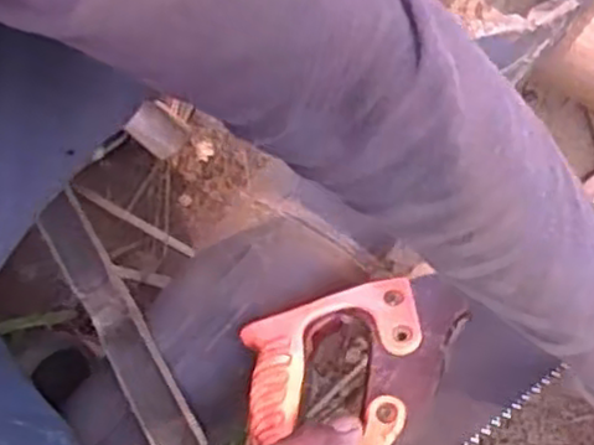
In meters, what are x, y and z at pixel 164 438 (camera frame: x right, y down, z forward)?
(-0.076, 0.131, 0.517)

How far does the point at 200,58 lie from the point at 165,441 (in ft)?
0.959

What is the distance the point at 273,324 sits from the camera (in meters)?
0.506

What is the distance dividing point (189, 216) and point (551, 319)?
0.406m

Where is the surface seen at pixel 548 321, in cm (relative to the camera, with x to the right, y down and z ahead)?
(12.3, 4.8, 39.1)

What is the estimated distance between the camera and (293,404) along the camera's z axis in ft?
1.568

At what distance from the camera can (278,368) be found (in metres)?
0.489

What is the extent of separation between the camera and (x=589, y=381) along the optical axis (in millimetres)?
415

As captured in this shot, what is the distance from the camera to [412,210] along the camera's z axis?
0.373 meters

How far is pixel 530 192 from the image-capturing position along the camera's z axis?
360 mm

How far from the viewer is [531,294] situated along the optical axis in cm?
38.5

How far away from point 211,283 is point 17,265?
0.889 feet

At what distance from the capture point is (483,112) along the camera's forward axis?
34.3 cm

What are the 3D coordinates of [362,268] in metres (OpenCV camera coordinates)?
(0.045, 0.031, 0.541)

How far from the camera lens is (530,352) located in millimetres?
482
